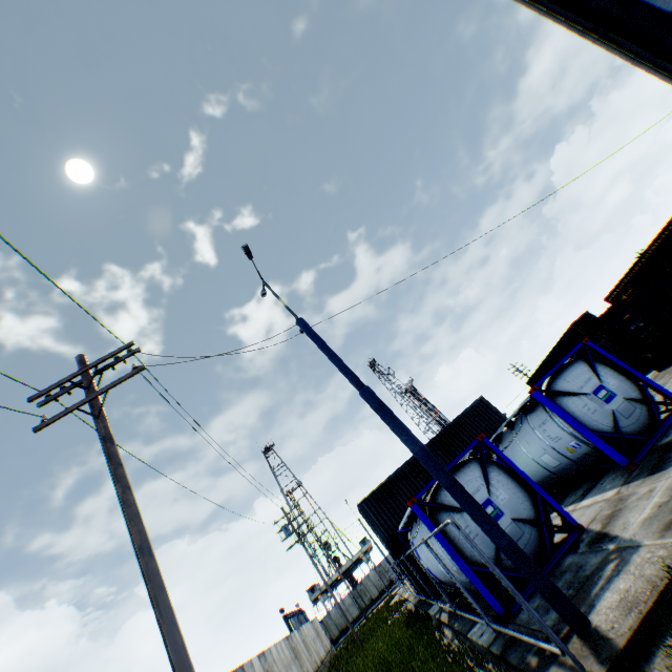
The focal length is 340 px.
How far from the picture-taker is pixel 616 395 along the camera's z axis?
10023 millimetres

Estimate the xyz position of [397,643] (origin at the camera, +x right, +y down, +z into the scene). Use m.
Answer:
(2.37, 11.85, 12.96)

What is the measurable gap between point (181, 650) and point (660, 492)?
874 cm

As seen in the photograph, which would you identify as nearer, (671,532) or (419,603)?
(671,532)

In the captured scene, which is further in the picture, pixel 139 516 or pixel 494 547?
pixel 494 547

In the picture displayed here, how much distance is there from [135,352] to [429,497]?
8.48m

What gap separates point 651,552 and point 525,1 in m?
11.6

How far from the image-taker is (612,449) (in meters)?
9.16

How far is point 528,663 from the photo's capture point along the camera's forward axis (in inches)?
212

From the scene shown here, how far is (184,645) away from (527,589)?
7.24 m

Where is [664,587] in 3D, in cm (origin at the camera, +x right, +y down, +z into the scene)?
(426, 327, 437)

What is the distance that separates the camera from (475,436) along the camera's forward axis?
23.8 m

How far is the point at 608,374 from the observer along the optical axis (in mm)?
10531

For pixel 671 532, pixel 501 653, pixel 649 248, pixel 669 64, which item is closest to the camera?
pixel 671 532

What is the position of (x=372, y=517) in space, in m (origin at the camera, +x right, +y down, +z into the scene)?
(2.32, 11.59, 21.50)

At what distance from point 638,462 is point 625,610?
19.4ft

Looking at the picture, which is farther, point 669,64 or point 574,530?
point 574,530

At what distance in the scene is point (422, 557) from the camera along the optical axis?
12172mm

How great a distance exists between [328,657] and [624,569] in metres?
34.9

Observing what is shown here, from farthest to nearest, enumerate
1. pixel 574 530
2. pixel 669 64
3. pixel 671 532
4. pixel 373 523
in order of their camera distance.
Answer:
pixel 373 523 → pixel 574 530 → pixel 669 64 → pixel 671 532

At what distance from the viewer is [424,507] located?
31.6 ft

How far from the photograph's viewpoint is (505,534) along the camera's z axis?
569cm

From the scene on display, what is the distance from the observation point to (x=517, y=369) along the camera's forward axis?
161 feet
